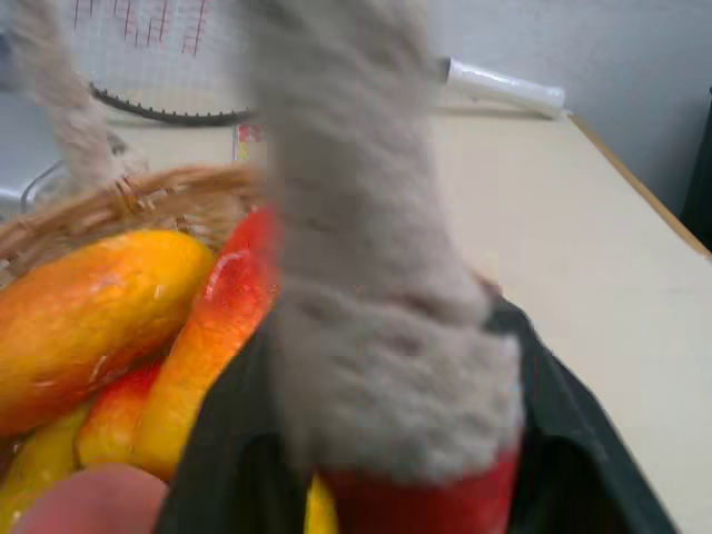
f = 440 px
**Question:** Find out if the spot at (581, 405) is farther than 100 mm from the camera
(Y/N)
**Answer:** N

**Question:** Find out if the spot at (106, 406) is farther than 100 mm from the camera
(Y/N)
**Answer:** Y

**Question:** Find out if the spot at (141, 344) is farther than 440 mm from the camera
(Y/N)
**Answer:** N

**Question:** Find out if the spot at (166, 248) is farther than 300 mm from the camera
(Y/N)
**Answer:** N

